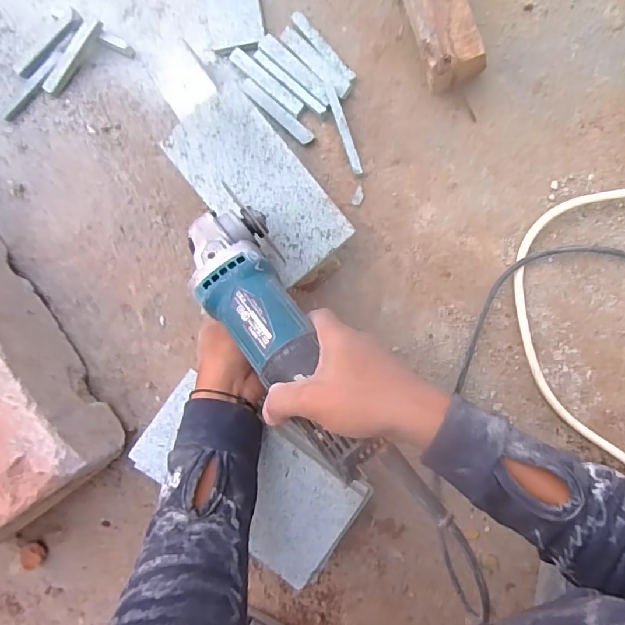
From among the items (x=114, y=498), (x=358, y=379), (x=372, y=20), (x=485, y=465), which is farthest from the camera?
(x=114, y=498)

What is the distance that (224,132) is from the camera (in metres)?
0.482

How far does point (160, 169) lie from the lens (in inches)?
21.96

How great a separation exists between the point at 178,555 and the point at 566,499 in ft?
0.809

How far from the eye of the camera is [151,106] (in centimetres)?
55.8

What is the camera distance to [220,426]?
1.251 ft

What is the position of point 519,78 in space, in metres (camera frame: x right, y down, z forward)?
(0.221, -0.248, 0.463)

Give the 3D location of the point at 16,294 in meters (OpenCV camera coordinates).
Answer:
(-0.309, -0.020, 0.547)

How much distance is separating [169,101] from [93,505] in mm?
451

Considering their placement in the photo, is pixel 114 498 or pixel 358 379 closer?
pixel 358 379

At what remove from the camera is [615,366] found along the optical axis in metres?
0.432

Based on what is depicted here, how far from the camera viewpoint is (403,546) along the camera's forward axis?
483 millimetres

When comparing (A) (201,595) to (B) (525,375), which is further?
(B) (525,375)

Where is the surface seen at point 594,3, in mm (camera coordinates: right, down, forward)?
(300, -328, 450)

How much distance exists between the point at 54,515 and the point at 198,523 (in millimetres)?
335

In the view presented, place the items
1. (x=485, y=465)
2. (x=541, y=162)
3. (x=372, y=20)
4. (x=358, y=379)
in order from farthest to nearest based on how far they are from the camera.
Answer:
(x=372, y=20) → (x=541, y=162) → (x=358, y=379) → (x=485, y=465)

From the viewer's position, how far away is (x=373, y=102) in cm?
50.0

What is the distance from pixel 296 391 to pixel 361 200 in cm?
25.9

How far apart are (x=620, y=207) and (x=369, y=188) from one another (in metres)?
0.260

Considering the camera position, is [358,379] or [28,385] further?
[28,385]

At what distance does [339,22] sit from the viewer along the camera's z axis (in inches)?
20.23

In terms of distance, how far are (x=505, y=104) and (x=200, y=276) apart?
1.179 feet

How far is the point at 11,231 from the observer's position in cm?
59.3
